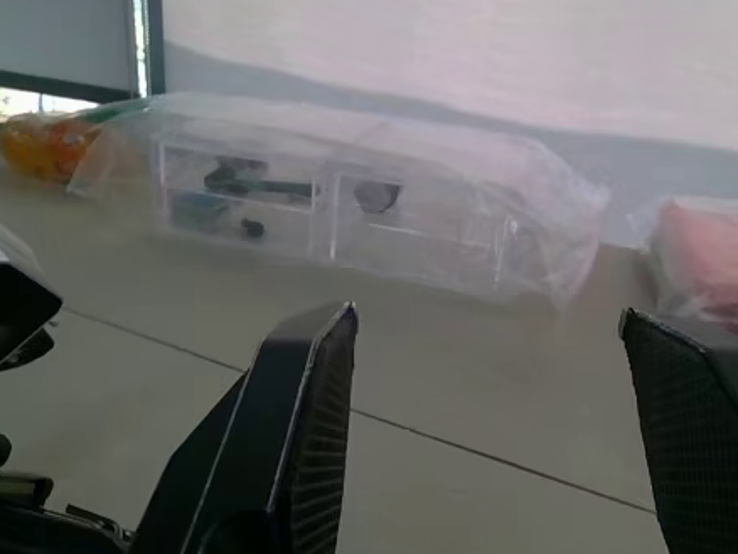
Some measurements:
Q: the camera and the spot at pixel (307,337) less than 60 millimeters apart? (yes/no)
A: No.
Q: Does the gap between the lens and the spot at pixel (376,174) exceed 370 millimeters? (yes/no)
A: Yes.
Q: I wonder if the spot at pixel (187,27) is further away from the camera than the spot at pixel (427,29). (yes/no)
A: Yes.
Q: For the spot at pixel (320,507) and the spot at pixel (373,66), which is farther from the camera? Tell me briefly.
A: The spot at pixel (373,66) lies farther out.
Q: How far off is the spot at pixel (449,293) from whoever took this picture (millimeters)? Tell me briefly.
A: About 492 millimeters.
